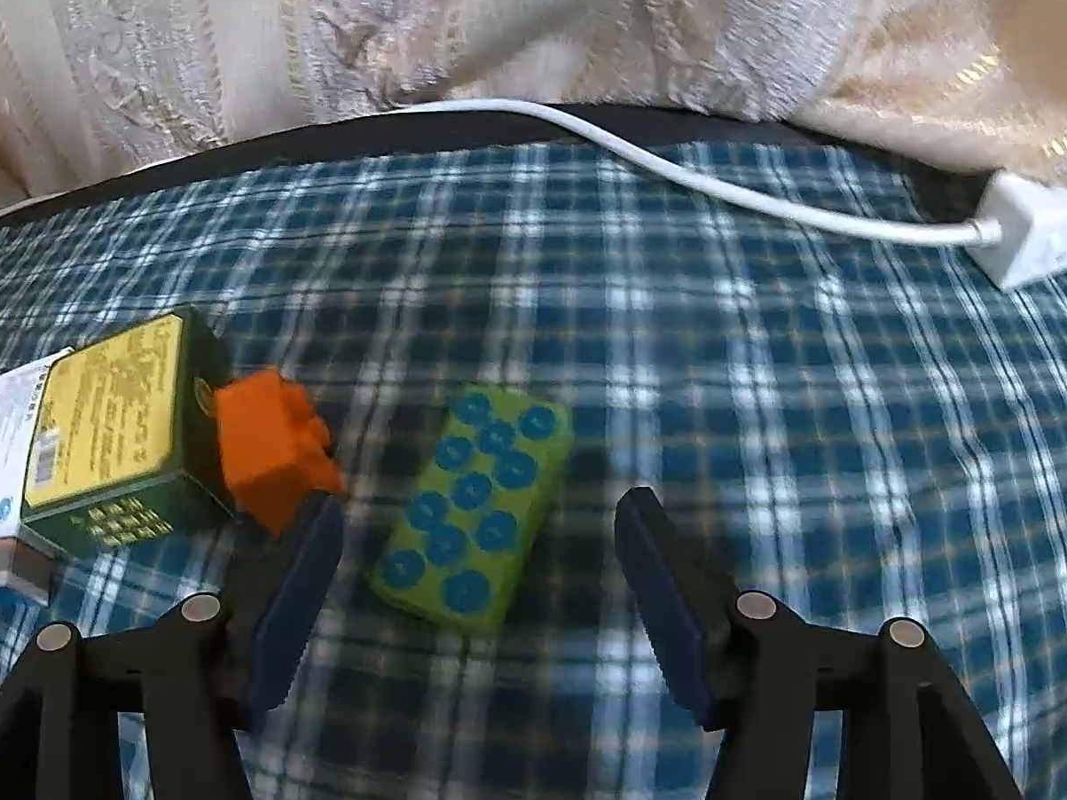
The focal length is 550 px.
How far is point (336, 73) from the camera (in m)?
0.26
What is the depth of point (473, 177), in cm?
23.7
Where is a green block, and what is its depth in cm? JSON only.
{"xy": [451, 562], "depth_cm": 11.6}
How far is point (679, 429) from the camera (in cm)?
14.5
